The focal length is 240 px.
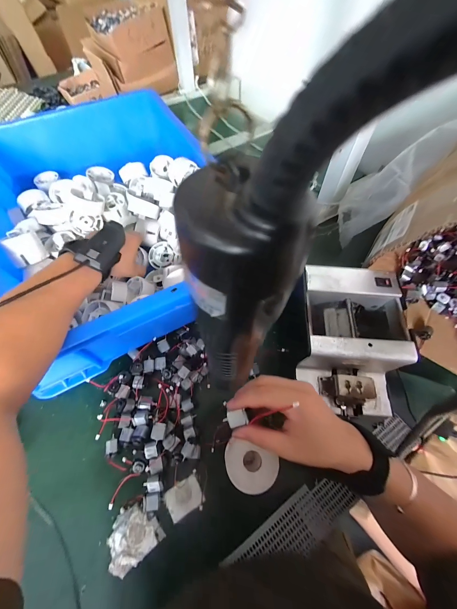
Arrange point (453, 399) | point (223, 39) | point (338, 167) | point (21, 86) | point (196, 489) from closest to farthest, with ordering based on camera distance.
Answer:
point (196, 489)
point (453, 399)
point (338, 167)
point (223, 39)
point (21, 86)

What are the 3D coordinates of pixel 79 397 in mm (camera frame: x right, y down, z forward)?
(-230, 144, 372)

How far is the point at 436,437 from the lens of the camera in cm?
69.2

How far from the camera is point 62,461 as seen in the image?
1.149 ft

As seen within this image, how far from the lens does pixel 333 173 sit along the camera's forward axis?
1.603 feet

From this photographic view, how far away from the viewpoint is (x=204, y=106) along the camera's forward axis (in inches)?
34.36

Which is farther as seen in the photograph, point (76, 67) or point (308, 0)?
point (76, 67)

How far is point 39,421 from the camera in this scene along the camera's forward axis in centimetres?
36.3

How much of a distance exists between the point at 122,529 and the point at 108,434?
0.372 ft

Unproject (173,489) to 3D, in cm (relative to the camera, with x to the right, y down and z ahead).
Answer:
(-7.4, 25.1, 32.6)

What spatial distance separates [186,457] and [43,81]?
159.0cm

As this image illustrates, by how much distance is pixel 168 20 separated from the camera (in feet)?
2.44

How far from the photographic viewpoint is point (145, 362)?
0.39 metres

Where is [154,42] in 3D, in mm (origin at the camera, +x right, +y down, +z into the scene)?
(-234, -825, 758)

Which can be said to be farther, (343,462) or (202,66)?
(202,66)

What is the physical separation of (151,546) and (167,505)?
0.141 feet

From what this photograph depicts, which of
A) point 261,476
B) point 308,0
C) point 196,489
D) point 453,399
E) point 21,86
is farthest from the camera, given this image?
point 21,86

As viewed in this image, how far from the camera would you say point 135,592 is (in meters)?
0.30

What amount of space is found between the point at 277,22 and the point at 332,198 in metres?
0.71

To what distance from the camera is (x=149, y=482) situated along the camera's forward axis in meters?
0.32

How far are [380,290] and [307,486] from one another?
28.1 cm

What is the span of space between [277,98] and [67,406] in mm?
1164

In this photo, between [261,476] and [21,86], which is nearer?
[261,476]
